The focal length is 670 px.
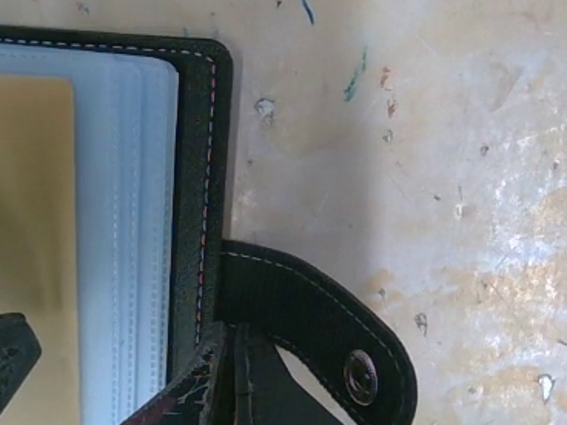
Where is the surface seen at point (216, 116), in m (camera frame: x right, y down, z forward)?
(-0.014, -0.020, 0.140)

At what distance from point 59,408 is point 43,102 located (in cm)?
7.0

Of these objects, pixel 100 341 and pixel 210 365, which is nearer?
pixel 210 365

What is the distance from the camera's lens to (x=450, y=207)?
0.140 meters

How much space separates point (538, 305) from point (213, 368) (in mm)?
73

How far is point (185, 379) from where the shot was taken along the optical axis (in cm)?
10.5

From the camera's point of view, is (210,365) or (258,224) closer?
(210,365)

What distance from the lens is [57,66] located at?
0.133 metres

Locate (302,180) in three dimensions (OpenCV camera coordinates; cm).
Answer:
(0.4, -0.7, 14.3)

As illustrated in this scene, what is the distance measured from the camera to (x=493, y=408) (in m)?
0.148

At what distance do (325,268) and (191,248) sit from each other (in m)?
0.029

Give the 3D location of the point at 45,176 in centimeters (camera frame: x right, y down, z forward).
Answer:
(-4.9, -0.7, 13.6)

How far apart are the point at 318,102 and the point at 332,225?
0.026 m

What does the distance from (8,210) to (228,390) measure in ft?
0.220

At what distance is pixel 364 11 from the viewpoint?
0.134m

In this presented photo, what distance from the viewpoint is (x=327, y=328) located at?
129 mm

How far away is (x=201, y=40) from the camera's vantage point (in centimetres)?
13.9

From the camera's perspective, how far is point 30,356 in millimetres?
134

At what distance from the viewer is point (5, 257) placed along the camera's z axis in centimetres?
14.0

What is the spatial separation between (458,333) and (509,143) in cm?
4.2
